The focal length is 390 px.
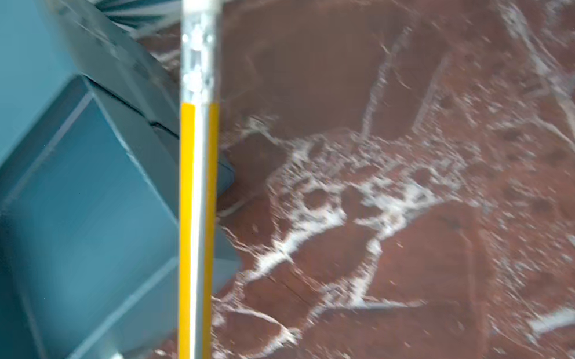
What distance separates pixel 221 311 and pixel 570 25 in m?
0.358

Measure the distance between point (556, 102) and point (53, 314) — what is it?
40.8cm

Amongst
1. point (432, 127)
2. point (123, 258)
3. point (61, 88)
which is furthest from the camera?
point (432, 127)

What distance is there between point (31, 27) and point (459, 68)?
349 mm

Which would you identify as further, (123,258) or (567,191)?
(567,191)

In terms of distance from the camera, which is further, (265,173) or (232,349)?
(265,173)

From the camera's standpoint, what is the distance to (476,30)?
0.382 m

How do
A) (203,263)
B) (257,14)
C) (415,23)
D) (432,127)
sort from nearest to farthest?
(203,263) → (432,127) → (415,23) → (257,14)

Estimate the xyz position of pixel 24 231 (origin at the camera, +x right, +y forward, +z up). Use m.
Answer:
(-0.234, 0.303, -0.044)

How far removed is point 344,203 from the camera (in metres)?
0.379

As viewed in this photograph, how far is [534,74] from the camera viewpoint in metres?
0.357

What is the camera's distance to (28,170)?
1.023 ft

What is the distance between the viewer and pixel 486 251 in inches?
13.17

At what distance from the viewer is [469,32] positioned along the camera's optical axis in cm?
38.3

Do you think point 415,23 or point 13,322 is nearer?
point 13,322

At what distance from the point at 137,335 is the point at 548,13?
0.379 metres

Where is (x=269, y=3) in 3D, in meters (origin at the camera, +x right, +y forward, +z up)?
(-0.025, 0.473, 0.193)

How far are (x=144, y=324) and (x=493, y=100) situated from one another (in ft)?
1.026

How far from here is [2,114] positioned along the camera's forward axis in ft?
0.821

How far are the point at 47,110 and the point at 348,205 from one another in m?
0.263

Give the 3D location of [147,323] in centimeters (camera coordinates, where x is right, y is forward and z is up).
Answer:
(-7.8, 20.4, -7.5)

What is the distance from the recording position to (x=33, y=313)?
0.279m

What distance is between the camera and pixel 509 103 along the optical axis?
1.173 ft
